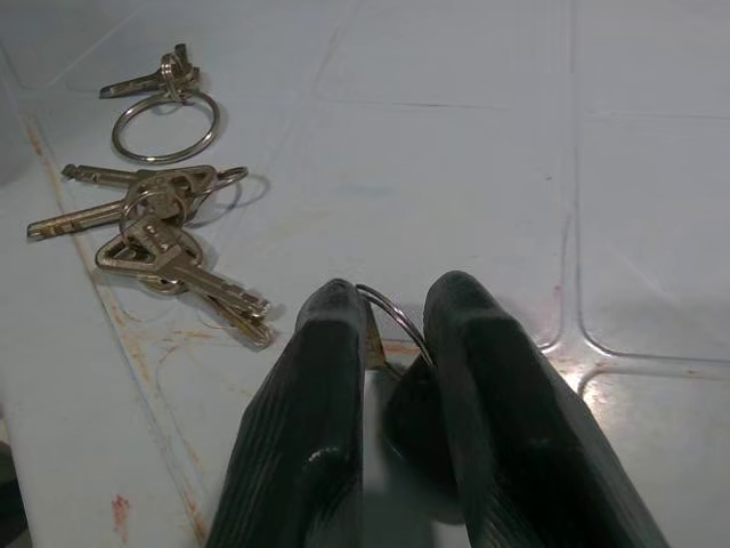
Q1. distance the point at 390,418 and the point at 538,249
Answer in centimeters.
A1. Around 7.0cm

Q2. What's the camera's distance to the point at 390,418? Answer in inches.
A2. Around 4.4in

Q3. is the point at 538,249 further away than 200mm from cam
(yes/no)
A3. No

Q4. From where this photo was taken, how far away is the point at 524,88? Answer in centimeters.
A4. Around 19.2cm

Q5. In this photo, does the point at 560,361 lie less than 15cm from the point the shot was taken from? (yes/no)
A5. Yes

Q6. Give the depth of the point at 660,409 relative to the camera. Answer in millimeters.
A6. Around 112mm

